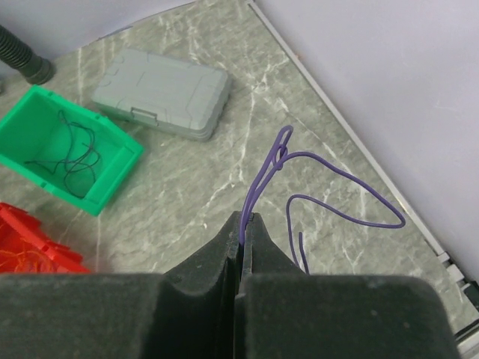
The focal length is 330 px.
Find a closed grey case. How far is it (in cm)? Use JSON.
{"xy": [163, 93], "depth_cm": 49.8}
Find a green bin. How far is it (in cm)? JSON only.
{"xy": [108, 179], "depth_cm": 45.5}
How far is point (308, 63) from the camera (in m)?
0.581
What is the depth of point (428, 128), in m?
0.403
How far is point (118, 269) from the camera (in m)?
0.446
